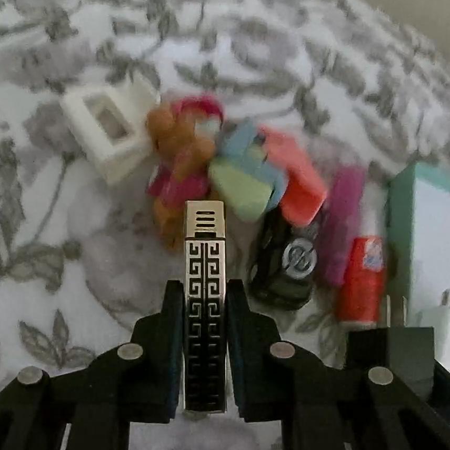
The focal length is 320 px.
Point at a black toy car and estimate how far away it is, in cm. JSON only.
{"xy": [285, 252], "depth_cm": 15.5}
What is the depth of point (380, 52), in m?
0.272
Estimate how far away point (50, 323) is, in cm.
14.8
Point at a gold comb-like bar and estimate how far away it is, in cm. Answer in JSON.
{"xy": [206, 342], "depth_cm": 11.0}
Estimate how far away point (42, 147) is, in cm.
18.1
